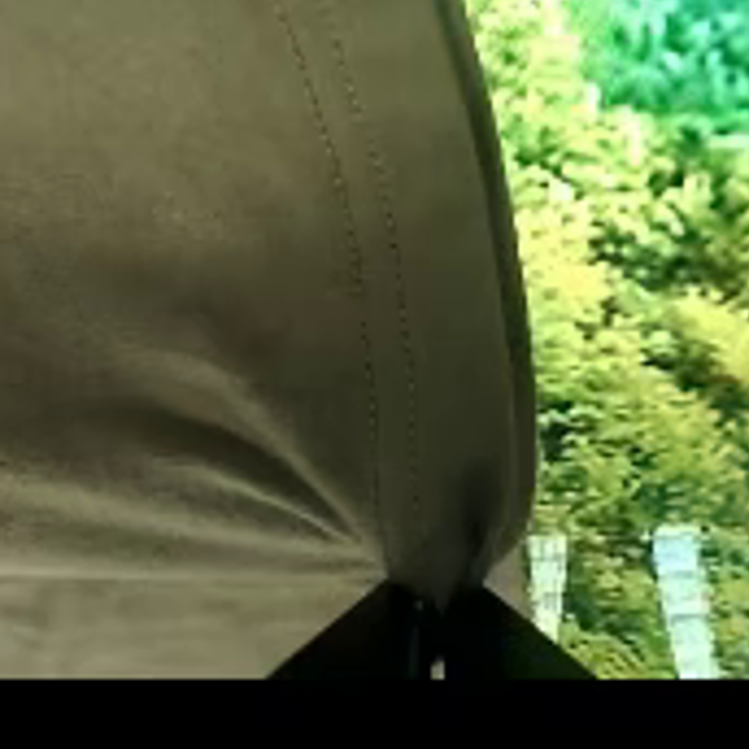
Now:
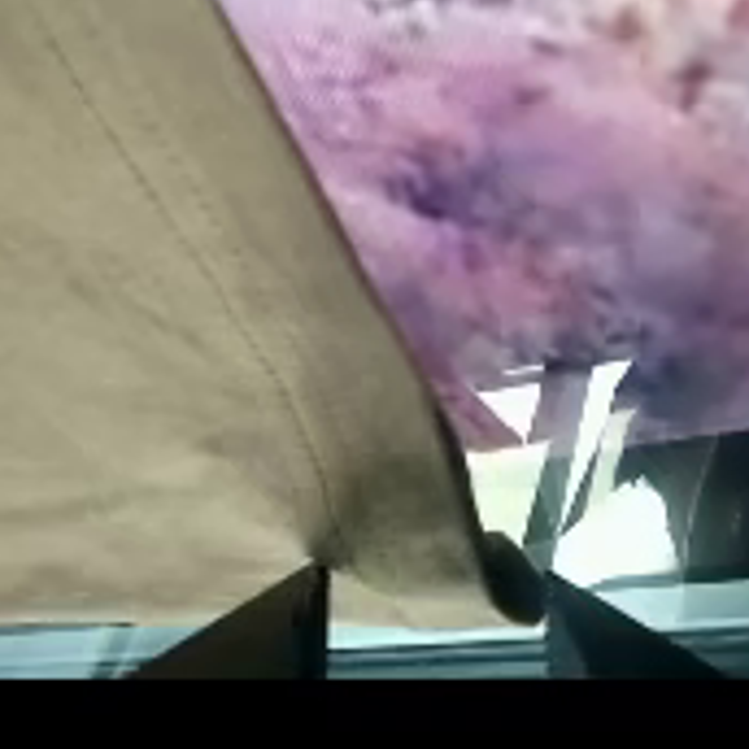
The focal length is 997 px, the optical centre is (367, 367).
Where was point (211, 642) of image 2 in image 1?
on the gripper
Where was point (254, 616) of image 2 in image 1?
on the gripper
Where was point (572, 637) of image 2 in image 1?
on the gripper
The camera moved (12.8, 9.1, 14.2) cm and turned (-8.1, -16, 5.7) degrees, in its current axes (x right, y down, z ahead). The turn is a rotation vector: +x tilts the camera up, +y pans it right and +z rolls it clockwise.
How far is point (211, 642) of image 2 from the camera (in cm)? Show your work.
Match in image 1: it moves with the camera, so can't triangulate
Depth by eye ≈ 12.7 cm
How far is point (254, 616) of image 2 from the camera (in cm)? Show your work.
Match in image 1: it moves with the camera, so can't triangulate
Depth by eye ≈ 13.5 cm
